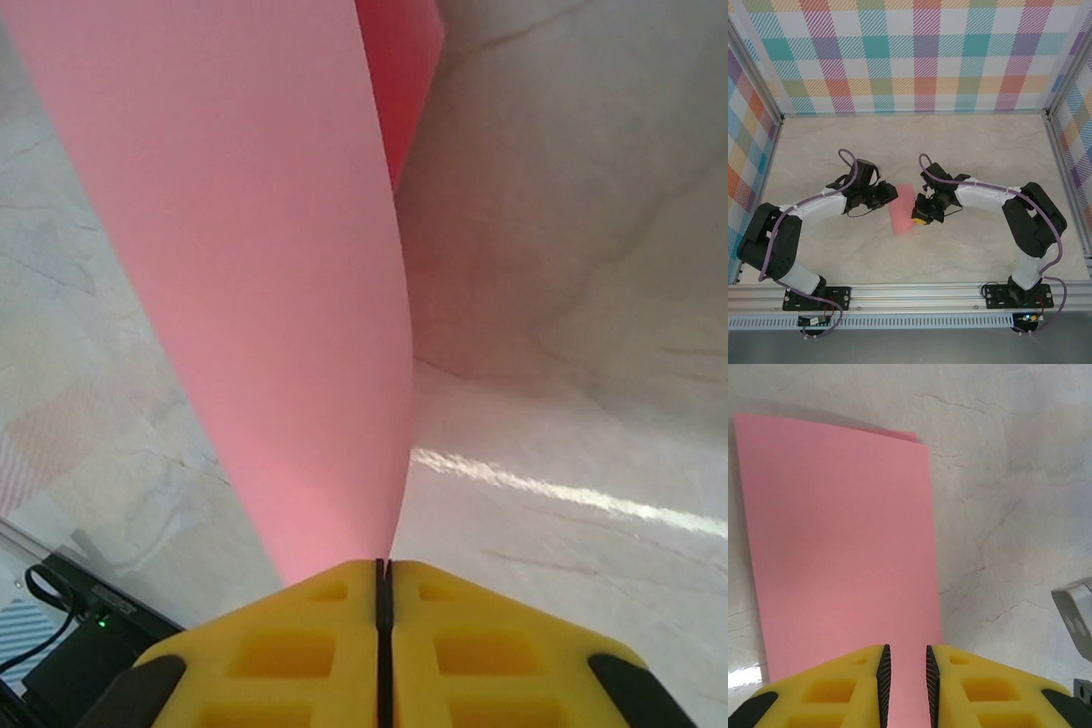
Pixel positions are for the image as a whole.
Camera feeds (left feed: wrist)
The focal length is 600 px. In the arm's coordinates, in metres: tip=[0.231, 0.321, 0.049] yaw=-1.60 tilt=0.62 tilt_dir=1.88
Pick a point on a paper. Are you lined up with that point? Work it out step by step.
Paper: pixel (261, 273)
Going straight down, the gripper lands at: (492, 442)
Gap right in the image ≈ -0.051 m
Gap up in the image ≈ 0.026 m
Image right, in the arm's axes = (cos(yaw), sin(yaw)) = (cos(-1.60), sin(-1.60)) = (-0.029, -1.000)
Image up, in the arm's axes = (-sin(yaw), cos(yaw)) = (1.000, -0.029)
Move = gap right × image right + gap up × image up = -0.051 × (-0.029, -1.000) + 0.026 × (1.000, -0.029) = (0.027, 0.050) m
New position = tip + move = (0.231, 0.321) + (0.027, 0.050) = (0.258, 0.371) m
Distance to move = √(0.027² + 0.050²) = 0.057 m
Lined up (within 0.02 m)? 0.057 ≥ 0.02, so no
